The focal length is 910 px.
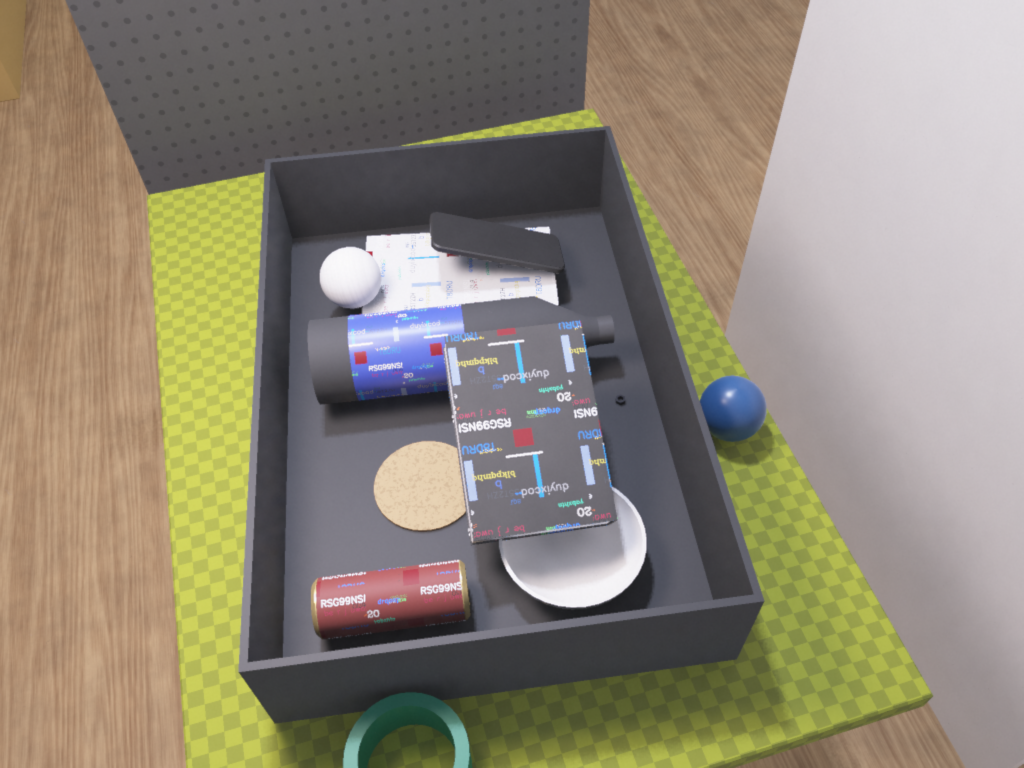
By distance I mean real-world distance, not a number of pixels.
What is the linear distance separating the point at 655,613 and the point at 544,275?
0.463 metres

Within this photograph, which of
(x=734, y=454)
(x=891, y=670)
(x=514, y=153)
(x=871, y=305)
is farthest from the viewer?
(x=871, y=305)

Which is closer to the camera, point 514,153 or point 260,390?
point 260,390

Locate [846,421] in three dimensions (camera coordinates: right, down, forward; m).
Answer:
(0.528, 0.059, 1.438)

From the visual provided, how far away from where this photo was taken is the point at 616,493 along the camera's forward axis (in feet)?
2.790

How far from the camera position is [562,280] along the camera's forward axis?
3.528 ft

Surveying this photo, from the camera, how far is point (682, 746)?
751mm

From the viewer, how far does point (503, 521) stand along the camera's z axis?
79.4cm

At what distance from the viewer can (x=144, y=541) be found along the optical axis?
62.65 inches

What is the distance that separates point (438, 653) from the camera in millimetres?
696

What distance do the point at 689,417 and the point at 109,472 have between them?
1.246 meters

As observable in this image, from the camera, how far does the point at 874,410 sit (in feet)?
4.432

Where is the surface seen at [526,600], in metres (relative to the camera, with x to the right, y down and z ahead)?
(0.013, 0.197, 0.829)

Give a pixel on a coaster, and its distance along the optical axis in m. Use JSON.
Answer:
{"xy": [421, 487], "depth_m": 0.899}

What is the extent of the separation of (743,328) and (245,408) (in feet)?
3.468

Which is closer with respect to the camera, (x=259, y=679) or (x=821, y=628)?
(x=259, y=679)

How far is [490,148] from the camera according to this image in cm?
106.0

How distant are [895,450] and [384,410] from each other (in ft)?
2.565
